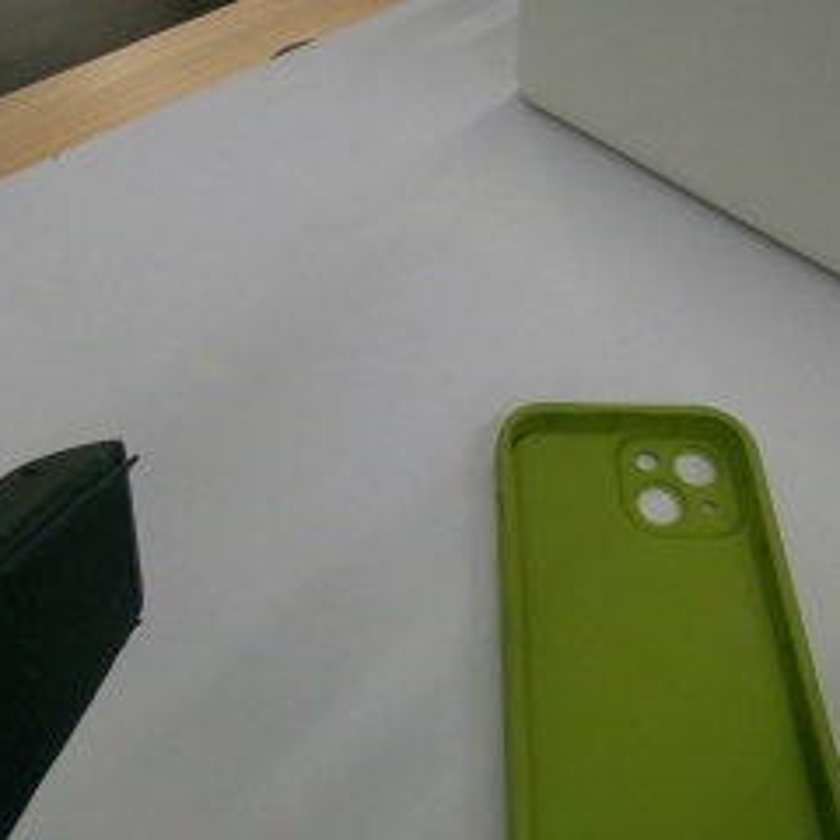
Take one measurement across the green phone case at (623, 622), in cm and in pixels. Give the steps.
Actual size ~ 7.7 cm
Opposite edges: (500, 627), (798, 617)
Size in the image = sqrt((798 - 500)**2 + (627 - 617)**2) = 298 px
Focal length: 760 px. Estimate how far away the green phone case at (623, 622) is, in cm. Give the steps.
Distance = focal length * actual size / size in the image = 760 * 7.7 / 298 = 19.6 cm
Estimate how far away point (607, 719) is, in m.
0.184
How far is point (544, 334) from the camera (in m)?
0.260
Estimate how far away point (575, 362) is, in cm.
25.3
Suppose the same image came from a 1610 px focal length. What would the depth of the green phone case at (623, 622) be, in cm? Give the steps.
Distance = focal length * actual size / size in the image = 1610 * 7.7 / 298 = 41.6 cm
